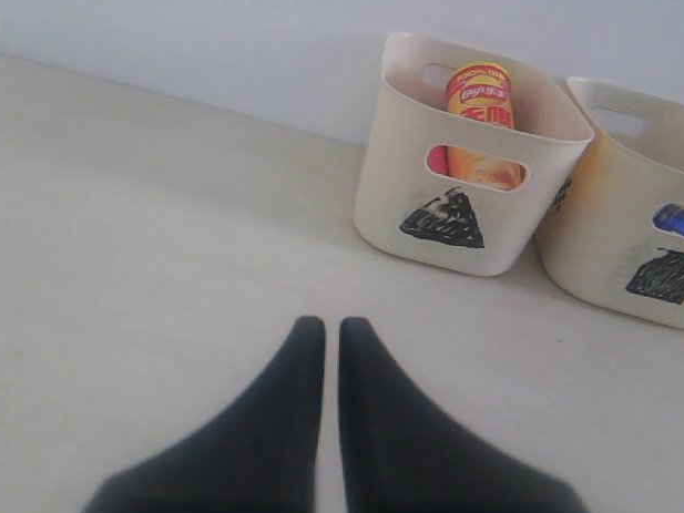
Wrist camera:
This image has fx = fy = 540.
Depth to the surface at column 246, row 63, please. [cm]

Approximately 62.6 cm.

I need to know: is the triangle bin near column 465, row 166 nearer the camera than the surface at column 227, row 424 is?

No.

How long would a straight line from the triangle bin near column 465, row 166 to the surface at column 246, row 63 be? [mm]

Estimated: 319 mm.

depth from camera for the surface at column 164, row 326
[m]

About 0.367 m from the camera.

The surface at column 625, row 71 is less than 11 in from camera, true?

No.

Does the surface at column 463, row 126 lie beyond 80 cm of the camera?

No.

